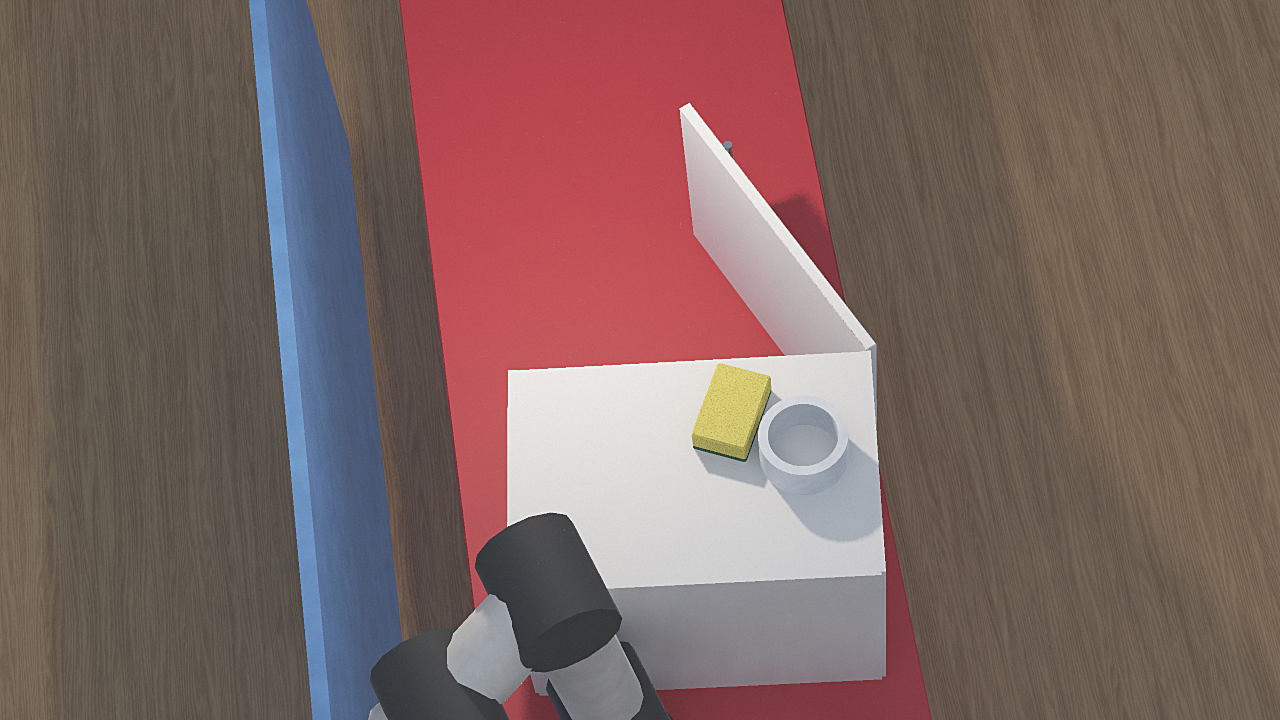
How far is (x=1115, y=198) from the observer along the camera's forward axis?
170.06 inches

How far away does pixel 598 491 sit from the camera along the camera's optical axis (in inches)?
120.08

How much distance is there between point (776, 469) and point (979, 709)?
1052 millimetres

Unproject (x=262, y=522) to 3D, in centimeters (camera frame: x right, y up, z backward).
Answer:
(-55.9, -24.1, -415.6)

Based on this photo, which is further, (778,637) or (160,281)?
(160,281)

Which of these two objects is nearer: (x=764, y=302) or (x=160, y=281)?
(x=764, y=302)

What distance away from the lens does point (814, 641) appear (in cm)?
312.4

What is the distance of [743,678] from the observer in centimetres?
321.1

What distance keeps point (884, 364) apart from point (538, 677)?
1.17 meters

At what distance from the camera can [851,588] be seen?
3004mm

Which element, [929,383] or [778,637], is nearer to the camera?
[778,637]

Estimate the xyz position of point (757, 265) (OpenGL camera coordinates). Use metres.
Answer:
(0.140, 0.112, -3.337)

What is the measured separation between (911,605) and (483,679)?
1402mm

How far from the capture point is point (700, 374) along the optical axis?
311.2 centimetres

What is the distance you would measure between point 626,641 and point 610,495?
179mm

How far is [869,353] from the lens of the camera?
3108mm

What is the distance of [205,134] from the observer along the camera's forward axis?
450.9 cm

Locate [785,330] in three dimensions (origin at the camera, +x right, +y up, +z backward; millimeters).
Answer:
(175, 35, -3374)

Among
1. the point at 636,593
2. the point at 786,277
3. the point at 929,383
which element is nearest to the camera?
the point at 636,593

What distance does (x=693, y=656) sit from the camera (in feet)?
10.35

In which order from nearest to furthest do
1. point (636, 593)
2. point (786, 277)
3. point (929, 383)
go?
point (636, 593) < point (786, 277) < point (929, 383)

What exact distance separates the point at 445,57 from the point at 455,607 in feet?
2.76

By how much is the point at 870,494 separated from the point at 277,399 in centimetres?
147.2
